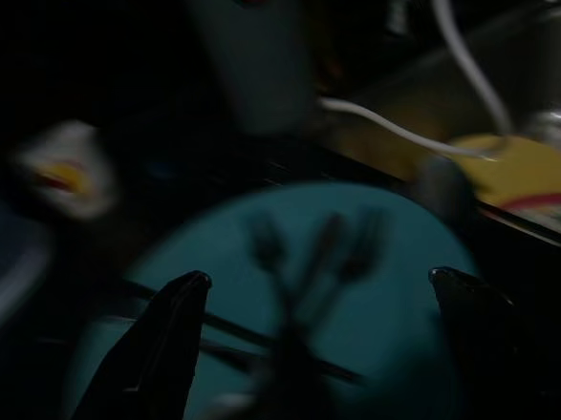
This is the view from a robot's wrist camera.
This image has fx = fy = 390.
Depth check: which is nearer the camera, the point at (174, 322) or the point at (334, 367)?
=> The point at (174, 322).
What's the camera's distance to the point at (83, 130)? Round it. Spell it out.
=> Forty-two centimetres.
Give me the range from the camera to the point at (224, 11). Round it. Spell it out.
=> Thirty-seven centimetres.
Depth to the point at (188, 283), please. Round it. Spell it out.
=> Ten centimetres.
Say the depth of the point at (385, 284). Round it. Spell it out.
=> Twenty-one centimetres.
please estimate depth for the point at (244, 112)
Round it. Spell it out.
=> Forty-four centimetres.
